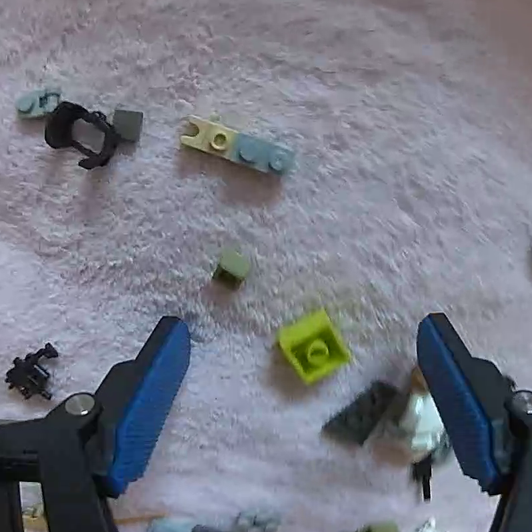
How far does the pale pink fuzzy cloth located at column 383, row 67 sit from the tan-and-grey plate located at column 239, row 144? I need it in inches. Looks like 1.8 inches.
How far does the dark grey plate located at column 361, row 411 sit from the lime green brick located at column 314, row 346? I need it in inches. Looks like 1.3 inches.
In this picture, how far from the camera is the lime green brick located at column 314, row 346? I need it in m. The camera is 0.114 meters from the lime green brick located at column 314, row 346.
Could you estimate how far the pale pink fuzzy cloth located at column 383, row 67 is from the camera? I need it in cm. Depth: 10.8 centimeters.
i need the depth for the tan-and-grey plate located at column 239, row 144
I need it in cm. It's 10.3 centimeters away.
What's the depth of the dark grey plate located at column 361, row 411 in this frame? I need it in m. I'd say 0.123 meters.
